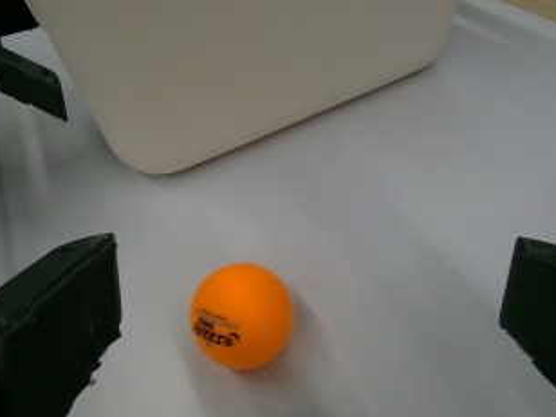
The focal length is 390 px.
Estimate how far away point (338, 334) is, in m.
0.17
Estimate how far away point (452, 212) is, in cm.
20.3
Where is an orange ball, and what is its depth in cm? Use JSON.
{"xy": [242, 311], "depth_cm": 13.7}
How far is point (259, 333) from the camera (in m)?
0.14
